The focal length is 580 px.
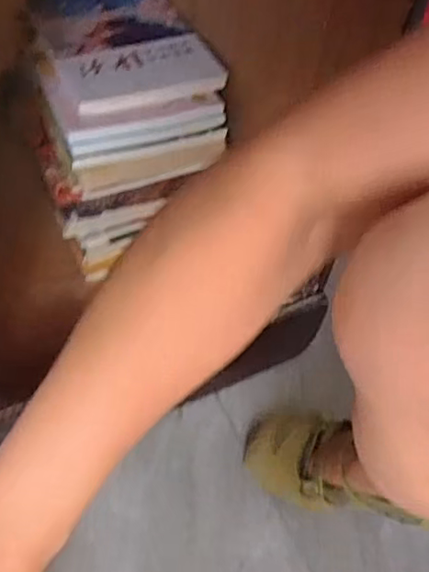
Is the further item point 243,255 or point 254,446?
point 254,446

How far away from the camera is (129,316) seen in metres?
0.270

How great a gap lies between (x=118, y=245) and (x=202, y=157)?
13.4 cm

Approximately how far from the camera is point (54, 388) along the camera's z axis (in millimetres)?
274

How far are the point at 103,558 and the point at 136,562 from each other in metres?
0.032

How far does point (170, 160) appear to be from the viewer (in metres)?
0.625

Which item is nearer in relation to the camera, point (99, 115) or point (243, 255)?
point (243, 255)

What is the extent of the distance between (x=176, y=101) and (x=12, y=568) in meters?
0.477

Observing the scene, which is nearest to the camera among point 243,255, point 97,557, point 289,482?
point 243,255

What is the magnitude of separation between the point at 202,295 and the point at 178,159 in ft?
1.265

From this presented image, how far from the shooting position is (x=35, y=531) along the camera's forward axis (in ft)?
0.903

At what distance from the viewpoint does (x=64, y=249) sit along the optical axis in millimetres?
626

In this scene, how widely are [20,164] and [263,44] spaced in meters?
0.311

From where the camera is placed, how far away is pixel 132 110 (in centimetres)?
59.6

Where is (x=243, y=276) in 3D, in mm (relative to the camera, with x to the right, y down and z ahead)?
(13, -5, 269)

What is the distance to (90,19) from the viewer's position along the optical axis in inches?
26.24

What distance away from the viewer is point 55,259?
0.621 metres

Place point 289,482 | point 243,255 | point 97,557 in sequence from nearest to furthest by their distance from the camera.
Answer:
point 243,255 < point 97,557 < point 289,482

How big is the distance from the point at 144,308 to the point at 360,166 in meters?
0.114

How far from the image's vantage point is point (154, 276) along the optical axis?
265 millimetres

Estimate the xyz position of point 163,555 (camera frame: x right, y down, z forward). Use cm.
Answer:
(-5.1, 26.1, 57.7)

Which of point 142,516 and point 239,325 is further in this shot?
point 142,516

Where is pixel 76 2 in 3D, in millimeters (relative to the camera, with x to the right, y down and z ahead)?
(-166, -343, 684)
